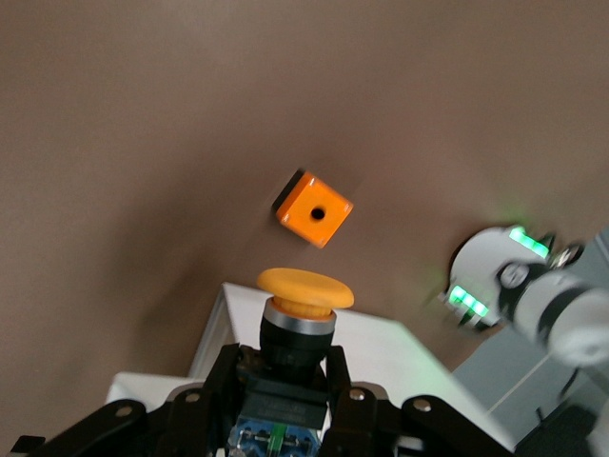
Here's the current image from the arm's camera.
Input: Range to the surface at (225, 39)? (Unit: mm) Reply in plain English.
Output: The surface at (225, 39) is at a depth of 443 mm.
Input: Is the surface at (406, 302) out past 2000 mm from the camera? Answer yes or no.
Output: no
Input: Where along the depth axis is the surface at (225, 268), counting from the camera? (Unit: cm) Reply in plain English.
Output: From the lens, the surface at (225, 268) is about 56 cm away.
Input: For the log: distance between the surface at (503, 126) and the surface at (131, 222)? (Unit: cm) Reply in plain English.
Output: The Euclidean distance from the surface at (503, 126) to the surface at (131, 222) measures 59 cm.
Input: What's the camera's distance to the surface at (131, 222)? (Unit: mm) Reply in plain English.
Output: Along the camera's viewing axis, the surface at (131, 222) is 492 mm out.
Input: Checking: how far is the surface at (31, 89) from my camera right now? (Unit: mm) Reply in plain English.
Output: From the lens, the surface at (31, 89) is about 408 mm away.
